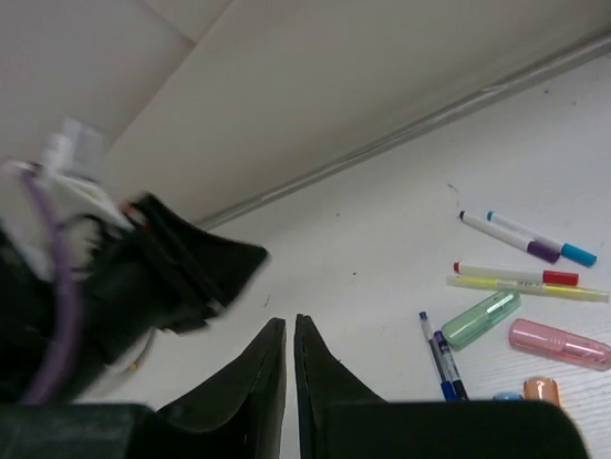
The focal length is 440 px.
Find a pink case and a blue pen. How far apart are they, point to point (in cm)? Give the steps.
Pink case: pixel (531, 337), depth ~ 40.8 cm
Blue pen: pixel (445, 385), depth ~ 43.2 cm
Gap across the image ~ 9.0 cm
Depth gap = 43.2 - 40.8 = 2.4 cm
Total distance = sqrt(gap across the image**2 + depth gap**2) = sqrt(9.0**2 + 2.4**2) = 9.3 cm
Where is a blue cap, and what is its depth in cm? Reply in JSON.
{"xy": [568, 250], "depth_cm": 43.6}
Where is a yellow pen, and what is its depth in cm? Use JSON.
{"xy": [527, 287], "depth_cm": 44.1}
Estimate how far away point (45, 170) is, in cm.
25.6
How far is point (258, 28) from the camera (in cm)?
53.9
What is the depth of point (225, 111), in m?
0.640
